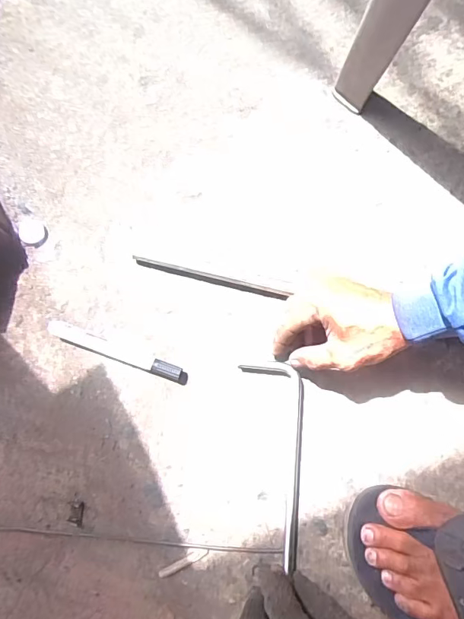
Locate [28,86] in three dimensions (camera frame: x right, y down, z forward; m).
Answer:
(-0.240, -0.263, 0.517)

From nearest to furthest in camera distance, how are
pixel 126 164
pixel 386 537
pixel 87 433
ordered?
pixel 386 537, pixel 87 433, pixel 126 164

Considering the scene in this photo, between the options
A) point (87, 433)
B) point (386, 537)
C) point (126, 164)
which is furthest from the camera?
point (126, 164)

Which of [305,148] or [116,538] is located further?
[305,148]

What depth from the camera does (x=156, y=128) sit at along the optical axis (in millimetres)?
504

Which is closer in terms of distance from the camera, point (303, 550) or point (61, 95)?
point (303, 550)

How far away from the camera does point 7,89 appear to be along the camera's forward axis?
0.513 meters

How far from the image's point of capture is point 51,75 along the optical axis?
0.520m

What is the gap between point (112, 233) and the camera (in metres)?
0.478

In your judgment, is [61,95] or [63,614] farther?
[61,95]

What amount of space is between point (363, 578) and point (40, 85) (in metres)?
0.619

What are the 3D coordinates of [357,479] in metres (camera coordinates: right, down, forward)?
(0.120, 0.163, 0.420)

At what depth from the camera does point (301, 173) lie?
49.4 cm

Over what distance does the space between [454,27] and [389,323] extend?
422 millimetres

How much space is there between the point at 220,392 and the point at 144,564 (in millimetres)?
172

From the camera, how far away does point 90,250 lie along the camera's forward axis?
471mm

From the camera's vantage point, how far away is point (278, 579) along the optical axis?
36.5 cm

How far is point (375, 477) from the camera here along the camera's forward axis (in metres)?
0.422

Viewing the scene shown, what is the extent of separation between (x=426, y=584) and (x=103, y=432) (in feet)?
1.036

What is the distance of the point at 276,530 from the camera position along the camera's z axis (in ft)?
1.344

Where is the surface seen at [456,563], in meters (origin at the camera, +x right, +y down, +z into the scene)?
(0.182, 0.206, 0.355)

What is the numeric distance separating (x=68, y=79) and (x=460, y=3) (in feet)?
1.608

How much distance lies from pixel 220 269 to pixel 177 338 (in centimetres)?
8.4
